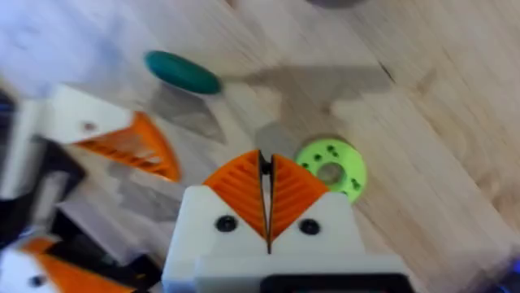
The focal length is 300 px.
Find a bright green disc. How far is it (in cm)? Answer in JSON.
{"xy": [329, 154], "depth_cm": 36.6}
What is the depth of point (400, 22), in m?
0.347
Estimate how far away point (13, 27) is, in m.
0.362
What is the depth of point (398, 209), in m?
0.399
